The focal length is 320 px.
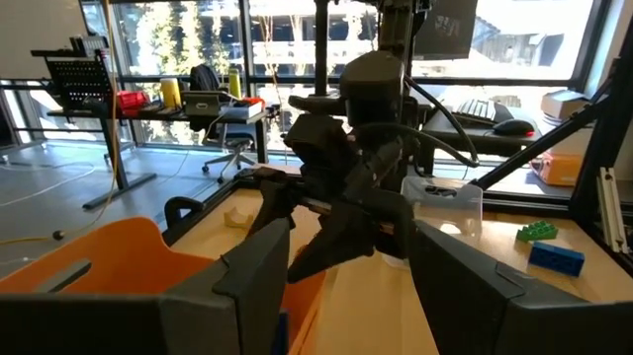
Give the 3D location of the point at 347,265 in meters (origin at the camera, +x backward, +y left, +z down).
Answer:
(-0.500, -0.044, 0.134)

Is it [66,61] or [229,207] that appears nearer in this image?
[229,207]

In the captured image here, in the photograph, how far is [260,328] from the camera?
75 millimetres

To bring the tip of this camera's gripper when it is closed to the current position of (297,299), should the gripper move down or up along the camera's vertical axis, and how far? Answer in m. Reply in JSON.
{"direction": "down", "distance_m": 0.112}

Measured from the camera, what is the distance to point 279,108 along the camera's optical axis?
8.225ft

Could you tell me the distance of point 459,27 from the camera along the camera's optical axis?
1.16m

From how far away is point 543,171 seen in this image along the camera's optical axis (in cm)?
277.9

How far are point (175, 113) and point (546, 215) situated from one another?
2.12 m

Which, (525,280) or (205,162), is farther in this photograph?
(205,162)

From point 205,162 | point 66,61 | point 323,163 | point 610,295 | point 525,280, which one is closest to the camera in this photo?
point 525,280

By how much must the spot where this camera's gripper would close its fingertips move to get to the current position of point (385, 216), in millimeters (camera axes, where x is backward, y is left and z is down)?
(-164, -46, 12)

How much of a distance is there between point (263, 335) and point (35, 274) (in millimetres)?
333

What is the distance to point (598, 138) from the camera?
564 mm

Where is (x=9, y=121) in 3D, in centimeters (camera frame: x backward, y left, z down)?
(-360.0, 351.4, -66.9)

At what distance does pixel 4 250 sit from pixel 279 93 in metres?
2.48

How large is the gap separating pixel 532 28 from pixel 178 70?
3505 mm

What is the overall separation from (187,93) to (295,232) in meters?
1.84

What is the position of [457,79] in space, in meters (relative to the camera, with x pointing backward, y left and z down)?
(-3.119, -1.354, -0.995)

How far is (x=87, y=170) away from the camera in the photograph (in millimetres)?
3389

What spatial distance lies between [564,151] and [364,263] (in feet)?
9.67

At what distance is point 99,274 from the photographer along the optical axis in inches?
13.94

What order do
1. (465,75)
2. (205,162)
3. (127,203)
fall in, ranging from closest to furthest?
(127,203)
(465,75)
(205,162)

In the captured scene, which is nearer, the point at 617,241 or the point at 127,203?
the point at 617,241

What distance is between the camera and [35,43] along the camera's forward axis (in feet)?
10.33

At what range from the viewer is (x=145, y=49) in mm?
3437

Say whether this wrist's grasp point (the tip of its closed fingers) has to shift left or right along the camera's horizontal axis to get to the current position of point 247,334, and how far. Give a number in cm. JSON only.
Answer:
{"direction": "left", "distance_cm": 2.5}

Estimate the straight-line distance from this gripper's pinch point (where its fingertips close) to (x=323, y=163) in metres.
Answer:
0.19
